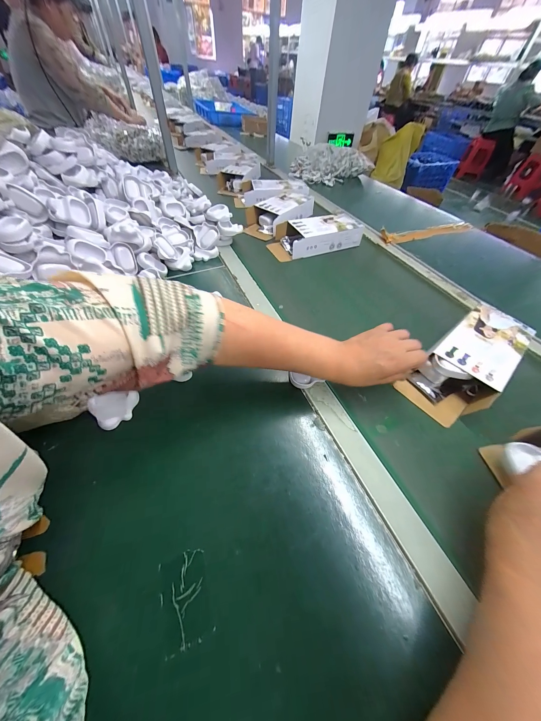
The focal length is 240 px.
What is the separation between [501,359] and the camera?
358 millimetres

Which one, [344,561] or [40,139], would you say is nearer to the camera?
[344,561]

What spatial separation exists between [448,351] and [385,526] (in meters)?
0.267

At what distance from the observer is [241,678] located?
20.1 centimetres

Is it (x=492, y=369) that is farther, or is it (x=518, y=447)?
(x=492, y=369)

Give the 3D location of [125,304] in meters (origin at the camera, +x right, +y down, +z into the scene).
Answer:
(-0.131, -0.051, 0.213)

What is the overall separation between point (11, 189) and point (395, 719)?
0.799m

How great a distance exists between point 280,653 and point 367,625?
84 millimetres

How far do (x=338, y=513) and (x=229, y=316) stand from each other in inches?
10.27

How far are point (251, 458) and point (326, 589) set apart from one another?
0.150 metres

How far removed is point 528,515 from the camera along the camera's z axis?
216mm

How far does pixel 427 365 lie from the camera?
1.226 ft

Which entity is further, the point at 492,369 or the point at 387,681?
the point at 492,369

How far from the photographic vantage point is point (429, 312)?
0.535m

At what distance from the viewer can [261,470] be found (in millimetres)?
304

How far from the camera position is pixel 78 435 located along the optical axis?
12.76 inches

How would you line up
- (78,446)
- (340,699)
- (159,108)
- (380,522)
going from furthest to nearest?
(159,108), (78,446), (380,522), (340,699)

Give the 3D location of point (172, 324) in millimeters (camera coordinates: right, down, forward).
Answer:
(-99, -36, 237)

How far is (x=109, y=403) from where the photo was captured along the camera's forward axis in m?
0.331

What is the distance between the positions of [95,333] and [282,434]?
0.244 m

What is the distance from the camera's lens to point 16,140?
1.383 ft

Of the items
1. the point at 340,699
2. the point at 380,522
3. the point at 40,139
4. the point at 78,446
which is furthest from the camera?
the point at 40,139

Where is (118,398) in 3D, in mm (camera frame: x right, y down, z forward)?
(-216, 54, 335)
